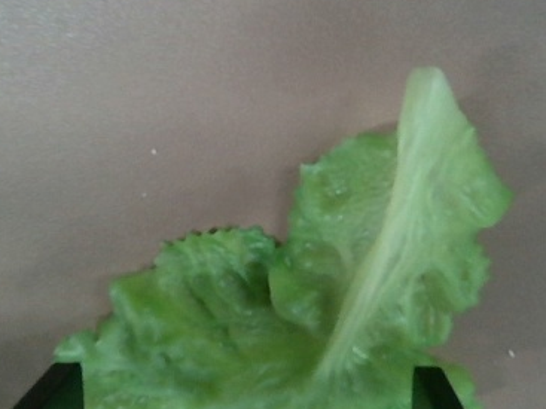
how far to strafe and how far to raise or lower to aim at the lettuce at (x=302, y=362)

1.4 cm to the right and 0.7 cm up

